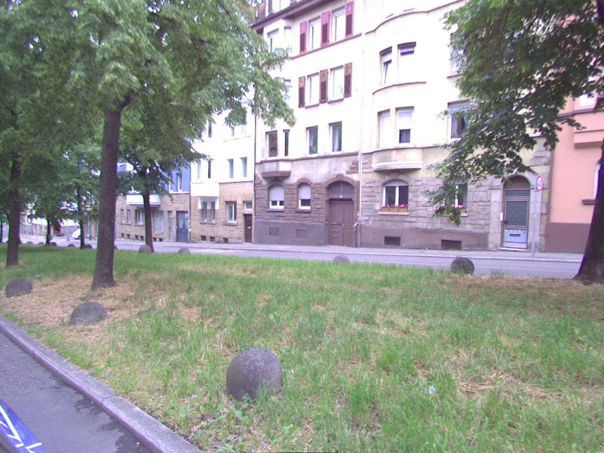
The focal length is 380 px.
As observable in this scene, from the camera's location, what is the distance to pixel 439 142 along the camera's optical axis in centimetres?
1794

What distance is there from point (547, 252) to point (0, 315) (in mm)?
17280

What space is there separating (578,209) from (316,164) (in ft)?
43.9

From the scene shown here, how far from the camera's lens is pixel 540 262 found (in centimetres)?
1316

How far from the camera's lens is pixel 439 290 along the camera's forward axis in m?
6.15

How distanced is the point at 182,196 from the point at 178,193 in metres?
1.34

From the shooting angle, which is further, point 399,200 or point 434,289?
point 399,200

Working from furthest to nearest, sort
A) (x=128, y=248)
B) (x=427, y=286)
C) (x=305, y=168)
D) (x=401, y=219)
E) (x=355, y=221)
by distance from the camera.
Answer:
1. (x=128, y=248)
2. (x=305, y=168)
3. (x=355, y=221)
4. (x=401, y=219)
5. (x=427, y=286)

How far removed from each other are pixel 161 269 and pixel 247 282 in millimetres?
4214

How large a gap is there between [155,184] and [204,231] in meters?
15.0

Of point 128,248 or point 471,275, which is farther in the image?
point 128,248

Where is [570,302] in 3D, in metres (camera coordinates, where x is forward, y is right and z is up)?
(5.09, 3.63, -1.00)

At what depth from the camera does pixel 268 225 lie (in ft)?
85.1

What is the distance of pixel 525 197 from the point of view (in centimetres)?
1593

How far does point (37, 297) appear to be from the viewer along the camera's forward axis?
26.0 feet

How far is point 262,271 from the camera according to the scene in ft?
31.6

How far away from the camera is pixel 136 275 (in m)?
9.86

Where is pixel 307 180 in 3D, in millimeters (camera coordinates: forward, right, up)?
(23609, 359, 2820)

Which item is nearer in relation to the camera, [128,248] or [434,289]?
[434,289]

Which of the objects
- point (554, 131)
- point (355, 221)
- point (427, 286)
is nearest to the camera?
point (554, 131)

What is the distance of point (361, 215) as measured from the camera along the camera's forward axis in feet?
68.9

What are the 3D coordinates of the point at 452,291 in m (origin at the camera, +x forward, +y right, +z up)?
(6.00, 2.39, -1.01)

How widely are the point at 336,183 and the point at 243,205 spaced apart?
343 inches
